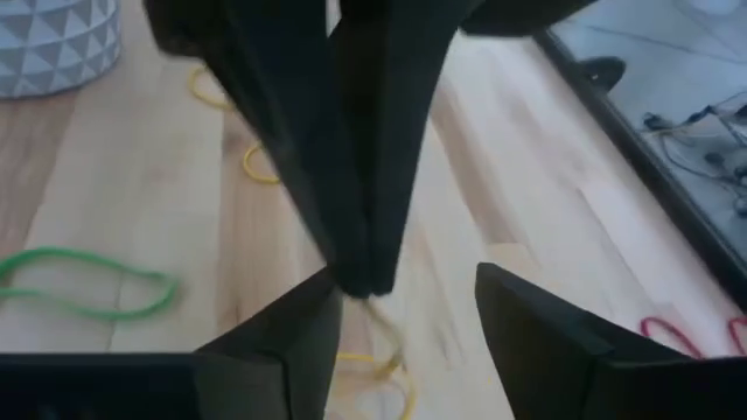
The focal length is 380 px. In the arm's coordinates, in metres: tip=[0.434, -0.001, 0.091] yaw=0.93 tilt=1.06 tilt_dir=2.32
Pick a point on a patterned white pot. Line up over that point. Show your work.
Patterned white pot: at (61, 46)
Spot straight below the gripper: (331, 375)
Error right in the picture ≈ -0.182 m
Error up in the picture ≈ 0.159 m
Picture right, in the arm's axes = (cos(yaw), sin(yaw)) = (cos(0.93), sin(0.93)) = (0.598, 0.802)
Picture up, in the arm's axes = (-sin(yaw), cos(yaw)) = (-0.802, 0.598)
Move = error right × picture right + error up × picture up = -0.182 × (0.598, 0.802) + 0.159 × (-0.802, 0.598) = (-0.236, -0.051) m
Target = tip + move = (0.434, -0.001) + (-0.236, -0.051) = (0.198, -0.052) m
Distance to move = √((-0.236)² + (-0.051)²) = 0.241 m
Lined up before moving (within 0.02 m)? 0.241 ≥ 0.02, so no
